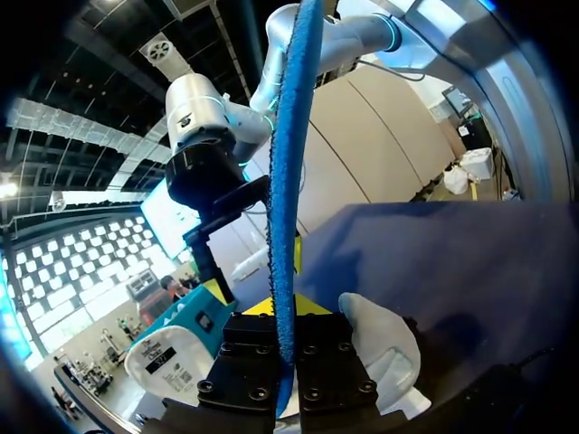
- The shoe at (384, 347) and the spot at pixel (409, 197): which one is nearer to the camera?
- the shoe at (384, 347)
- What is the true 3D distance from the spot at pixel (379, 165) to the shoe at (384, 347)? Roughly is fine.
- about 2.4 m
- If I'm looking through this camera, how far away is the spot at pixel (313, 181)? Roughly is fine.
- about 2.2 m
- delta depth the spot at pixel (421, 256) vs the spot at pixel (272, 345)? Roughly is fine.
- about 0.2 m
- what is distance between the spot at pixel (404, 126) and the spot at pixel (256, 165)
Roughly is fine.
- about 2.0 m
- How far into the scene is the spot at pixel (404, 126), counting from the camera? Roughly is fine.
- about 1.9 m
